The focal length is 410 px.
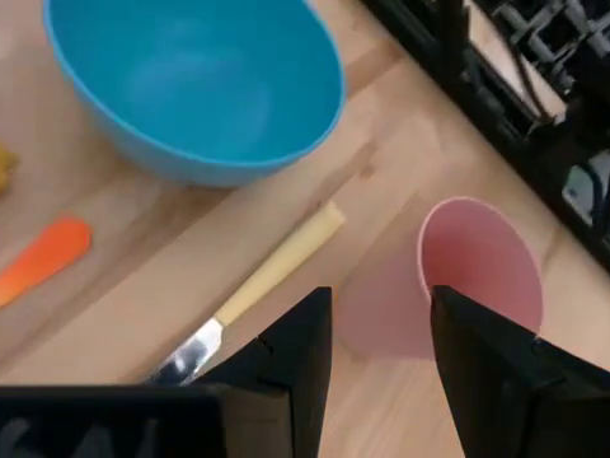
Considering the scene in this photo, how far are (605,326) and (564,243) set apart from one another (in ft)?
0.289

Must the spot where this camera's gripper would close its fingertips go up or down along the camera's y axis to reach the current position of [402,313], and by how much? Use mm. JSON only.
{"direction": "down", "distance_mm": 22}

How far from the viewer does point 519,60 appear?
19.24 inches

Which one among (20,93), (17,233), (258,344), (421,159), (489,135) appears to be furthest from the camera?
(489,135)

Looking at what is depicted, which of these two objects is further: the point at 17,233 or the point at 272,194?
the point at 272,194

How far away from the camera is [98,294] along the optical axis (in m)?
0.217

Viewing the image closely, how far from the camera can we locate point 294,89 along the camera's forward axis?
10.47 inches

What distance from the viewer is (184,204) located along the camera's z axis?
254 millimetres

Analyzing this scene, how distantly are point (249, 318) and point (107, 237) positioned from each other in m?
0.089

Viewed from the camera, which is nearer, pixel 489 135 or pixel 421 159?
pixel 421 159

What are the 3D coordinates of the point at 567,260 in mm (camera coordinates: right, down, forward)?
(263, 31, 387)

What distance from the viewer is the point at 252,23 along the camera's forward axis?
0.870 ft

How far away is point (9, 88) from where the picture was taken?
0.240 metres

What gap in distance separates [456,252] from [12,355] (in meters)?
0.226

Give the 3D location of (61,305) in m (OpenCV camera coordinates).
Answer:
(-0.118, 0.038, 0.209)

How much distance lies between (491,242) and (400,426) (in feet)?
0.428

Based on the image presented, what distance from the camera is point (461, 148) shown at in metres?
0.383

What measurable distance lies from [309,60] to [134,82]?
109 millimetres

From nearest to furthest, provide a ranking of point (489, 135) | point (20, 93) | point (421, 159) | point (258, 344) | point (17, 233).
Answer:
point (258, 344) < point (17, 233) < point (20, 93) < point (421, 159) < point (489, 135)

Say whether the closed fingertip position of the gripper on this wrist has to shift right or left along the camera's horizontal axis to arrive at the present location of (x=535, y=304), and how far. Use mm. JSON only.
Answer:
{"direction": "right", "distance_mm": 99}

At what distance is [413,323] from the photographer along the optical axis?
188mm

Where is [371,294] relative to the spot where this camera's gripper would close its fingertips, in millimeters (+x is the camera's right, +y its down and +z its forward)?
(18, 17, 118)

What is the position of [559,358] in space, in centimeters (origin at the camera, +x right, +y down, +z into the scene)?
(4.1, 2.1, 6.2)

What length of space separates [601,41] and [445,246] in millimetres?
1859

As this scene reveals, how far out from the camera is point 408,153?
0.350 m

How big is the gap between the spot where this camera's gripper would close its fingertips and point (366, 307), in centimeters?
12.7

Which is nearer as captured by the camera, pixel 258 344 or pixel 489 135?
pixel 258 344
